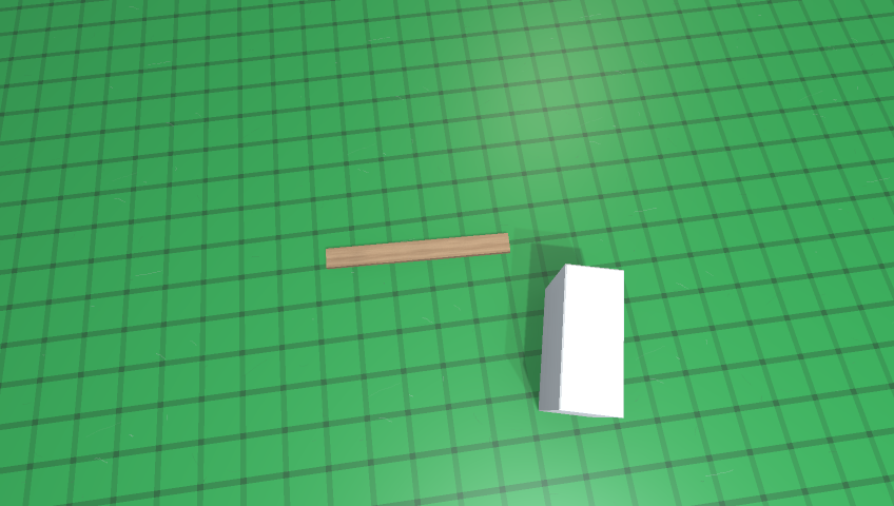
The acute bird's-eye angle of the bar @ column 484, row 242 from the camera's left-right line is 5°.
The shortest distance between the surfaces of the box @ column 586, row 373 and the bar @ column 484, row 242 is 0.032 m.
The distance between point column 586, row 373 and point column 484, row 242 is 0.108 m.
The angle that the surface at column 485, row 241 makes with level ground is 0°.
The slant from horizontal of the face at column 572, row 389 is 0°.
